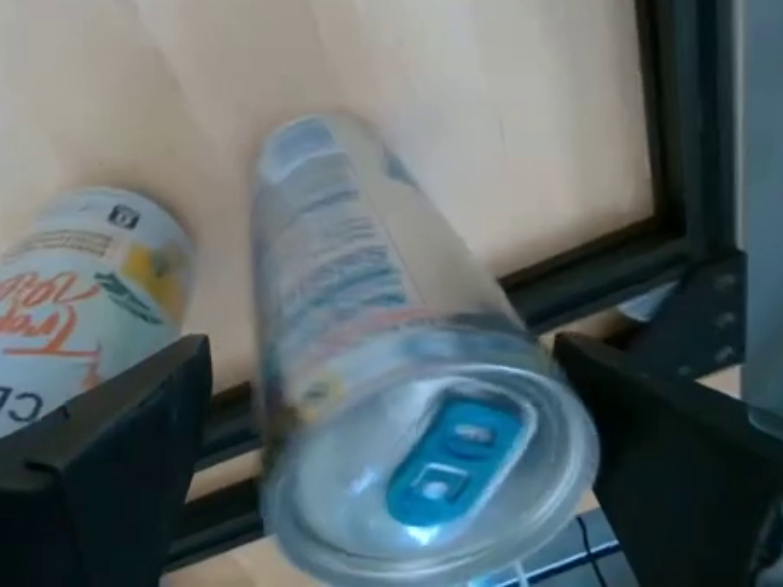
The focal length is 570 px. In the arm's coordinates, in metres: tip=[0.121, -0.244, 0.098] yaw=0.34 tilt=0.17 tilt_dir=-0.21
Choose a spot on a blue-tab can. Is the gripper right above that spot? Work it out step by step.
Blue-tab can: at (404, 423)
Where the gripper would land: (378, 373)
Error right in the image: about -0.001 m
Error up in the image: about 0.003 m
Image right, in the arm's axes = (cos(yaw), sin(yaw)) = (cos(0.34), sin(0.34)) = (0.943, 0.333)
Image up, in the arm's axes = (-sin(yaw), cos(yaw)) = (-0.333, 0.943)
Move = error right * image right + error up * image up = -0.001 * (0.943, 0.333) + 0.003 * (-0.333, 0.943) = (-0.002, 0.002) m
Goal = tip + move = (0.121, -0.244) + (-0.002, 0.002) = (0.119, -0.242) m
Length of the move = sqrt((-0.002)^2 + 0.002^2) = 0.003 m
Lined up (within 0.02 m)? 0.003 < 0.02, so yes
